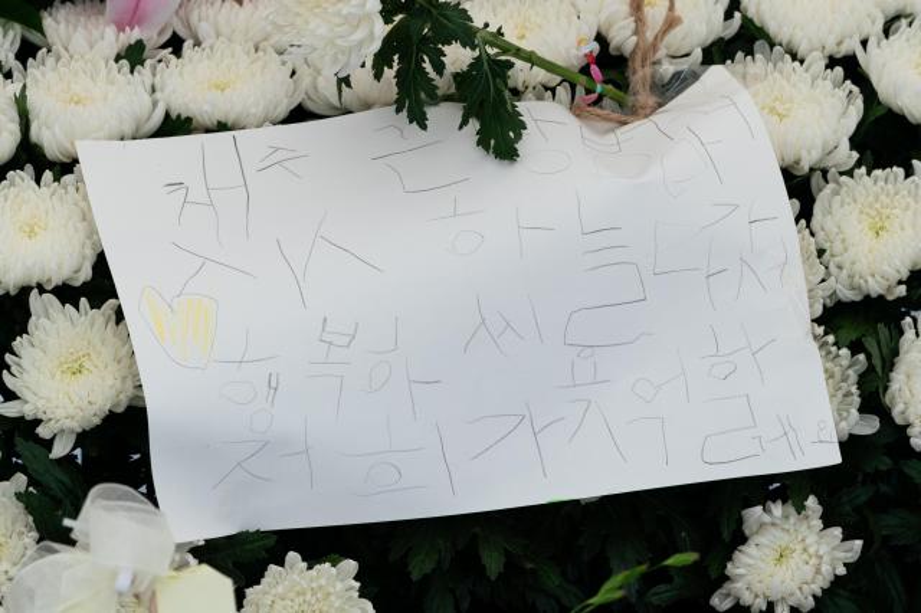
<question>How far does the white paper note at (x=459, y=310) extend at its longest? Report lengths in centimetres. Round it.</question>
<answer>29</answer>
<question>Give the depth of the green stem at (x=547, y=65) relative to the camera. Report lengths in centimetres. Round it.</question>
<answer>90</answer>
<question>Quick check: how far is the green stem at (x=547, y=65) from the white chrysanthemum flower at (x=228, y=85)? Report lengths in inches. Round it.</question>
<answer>6</answer>
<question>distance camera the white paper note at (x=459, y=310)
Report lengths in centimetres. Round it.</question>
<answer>85</answer>
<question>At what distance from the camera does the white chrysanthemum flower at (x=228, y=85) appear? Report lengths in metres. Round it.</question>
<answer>0.91</answer>
